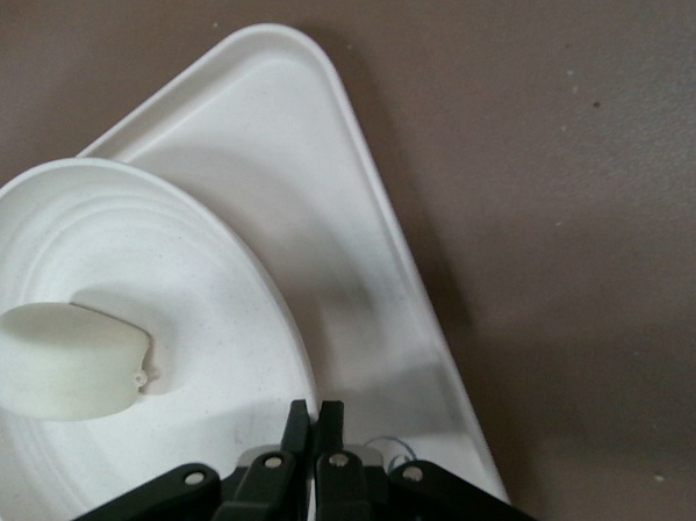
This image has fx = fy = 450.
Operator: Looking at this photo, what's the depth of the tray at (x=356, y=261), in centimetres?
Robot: Close to 16.9 cm.
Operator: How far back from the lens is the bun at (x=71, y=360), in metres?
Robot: It's roughly 0.170 m from the lens.
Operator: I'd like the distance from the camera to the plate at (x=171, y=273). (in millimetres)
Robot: I'd estimate 184 mm.
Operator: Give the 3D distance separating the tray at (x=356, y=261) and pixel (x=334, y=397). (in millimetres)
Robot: Around 55 mm.
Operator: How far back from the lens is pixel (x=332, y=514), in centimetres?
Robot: It's roughly 8.9 cm from the lens.
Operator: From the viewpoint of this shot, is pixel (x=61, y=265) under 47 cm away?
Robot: yes
